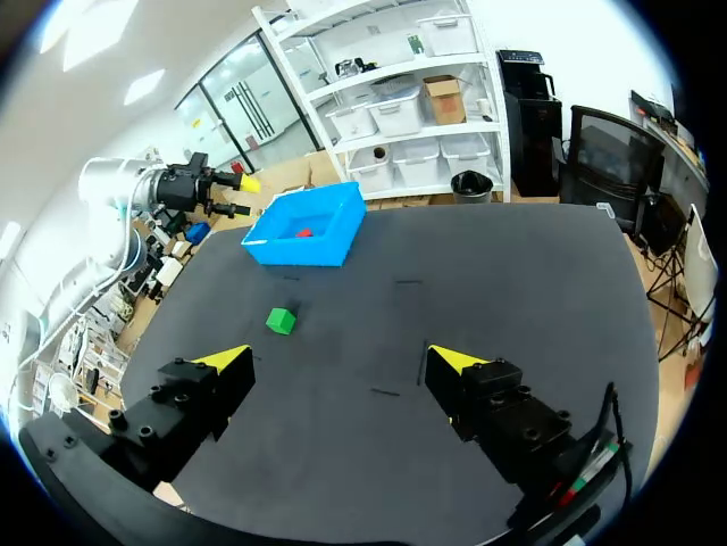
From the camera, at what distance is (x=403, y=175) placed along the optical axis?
145.9 centimetres

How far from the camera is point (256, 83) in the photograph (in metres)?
2.636

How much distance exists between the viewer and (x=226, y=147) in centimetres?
366.2

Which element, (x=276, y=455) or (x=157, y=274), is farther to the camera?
(x=157, y=274)

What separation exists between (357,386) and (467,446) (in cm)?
15.0

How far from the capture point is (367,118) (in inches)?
49.44

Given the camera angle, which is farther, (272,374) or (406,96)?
(406,96)

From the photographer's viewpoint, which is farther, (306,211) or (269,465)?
(306,211)

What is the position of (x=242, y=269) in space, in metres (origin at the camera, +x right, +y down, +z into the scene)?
(-0.259, 0.007, 0.541)

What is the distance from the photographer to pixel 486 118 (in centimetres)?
100.5

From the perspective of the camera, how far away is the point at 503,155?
1.070 metres

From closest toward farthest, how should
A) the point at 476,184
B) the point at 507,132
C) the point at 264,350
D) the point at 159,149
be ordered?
the point at 264,350, the point at 507,132, the point at 476,184, the point at 159,149

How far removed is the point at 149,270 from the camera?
2409 millimetres

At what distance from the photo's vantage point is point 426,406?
21.8 centimetres

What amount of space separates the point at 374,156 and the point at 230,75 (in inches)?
130.77

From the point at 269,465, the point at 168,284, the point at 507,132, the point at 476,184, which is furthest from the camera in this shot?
the point at 168,284

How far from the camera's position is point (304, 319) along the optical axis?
0.369m

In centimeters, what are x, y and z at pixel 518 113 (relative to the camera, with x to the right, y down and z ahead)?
(98.8, -89.7, 93.2)

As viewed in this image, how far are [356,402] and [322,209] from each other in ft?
1.360

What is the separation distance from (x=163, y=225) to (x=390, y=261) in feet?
14.137

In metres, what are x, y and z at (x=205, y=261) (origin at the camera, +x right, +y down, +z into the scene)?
(-0.462, -0.016, 0.669)

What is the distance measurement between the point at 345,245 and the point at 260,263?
0.215 m

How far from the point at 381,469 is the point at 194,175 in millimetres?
498
